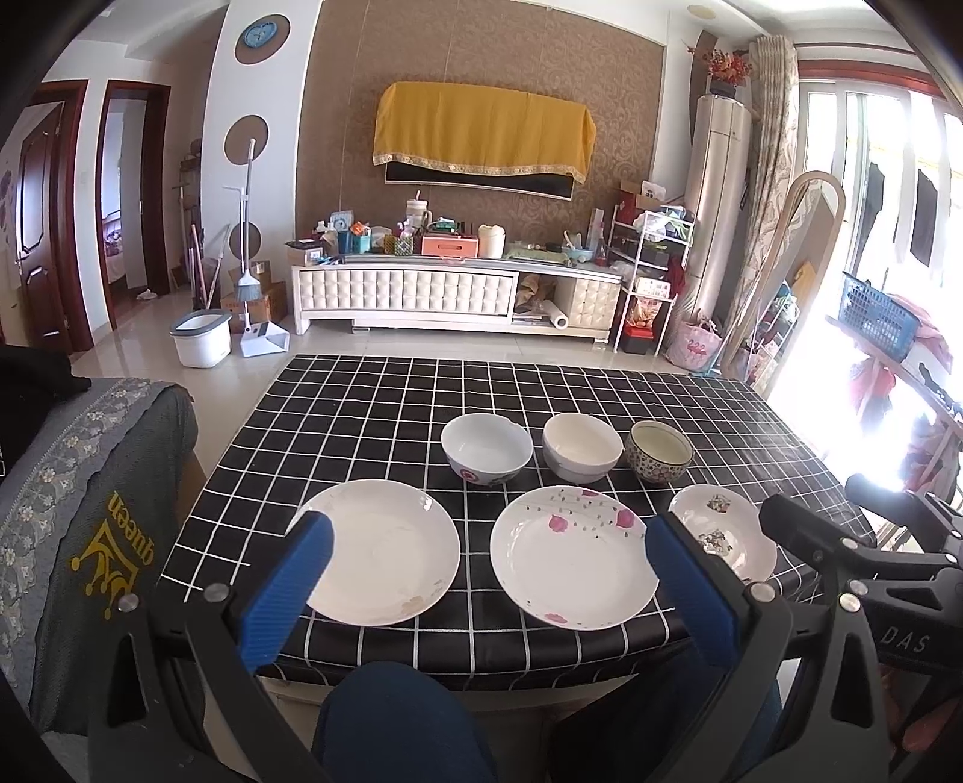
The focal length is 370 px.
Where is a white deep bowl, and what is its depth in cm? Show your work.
Position in the image: (486, 447)
Opposite edges: (446, 455), (531, 438)
Span in the image = √((531 - 446)² + (455 - 438)²) = 87 px
Actual span ≈ 11.0 cm
Distance from the camera = focal length · actual span / span in the image = 370 · 11.0 / 87 = 46.8 cm
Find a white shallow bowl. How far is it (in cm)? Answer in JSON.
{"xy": [396, 556], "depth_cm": 35.0}
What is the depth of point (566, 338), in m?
2.069
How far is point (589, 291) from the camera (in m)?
1.878
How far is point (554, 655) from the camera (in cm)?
27.8
